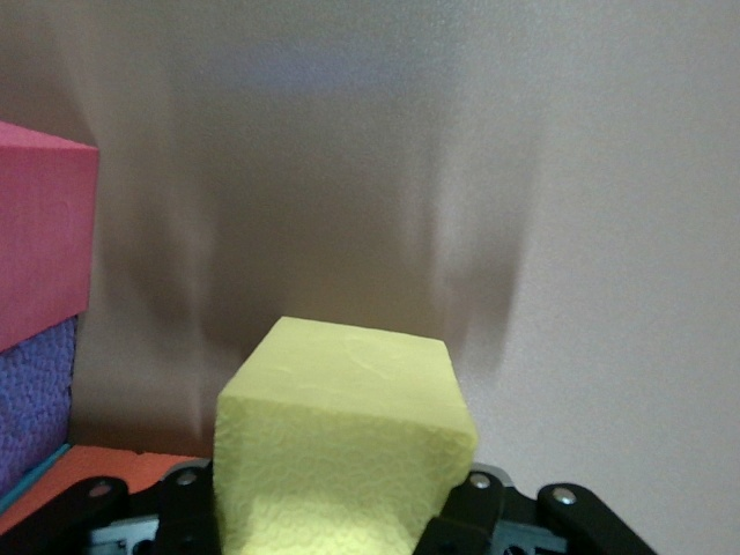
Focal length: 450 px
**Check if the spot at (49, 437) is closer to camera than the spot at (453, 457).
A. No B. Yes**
A.

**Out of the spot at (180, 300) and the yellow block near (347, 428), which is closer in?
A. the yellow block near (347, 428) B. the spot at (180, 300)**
A.

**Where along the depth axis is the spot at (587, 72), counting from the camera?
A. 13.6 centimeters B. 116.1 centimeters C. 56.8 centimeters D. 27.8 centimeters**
A.

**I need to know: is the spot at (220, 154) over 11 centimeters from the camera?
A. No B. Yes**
B.

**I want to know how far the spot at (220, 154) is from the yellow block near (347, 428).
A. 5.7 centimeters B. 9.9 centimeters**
B.

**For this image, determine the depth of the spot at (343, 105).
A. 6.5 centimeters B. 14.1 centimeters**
B.

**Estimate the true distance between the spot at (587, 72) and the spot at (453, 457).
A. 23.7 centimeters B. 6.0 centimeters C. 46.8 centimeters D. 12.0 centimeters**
D.

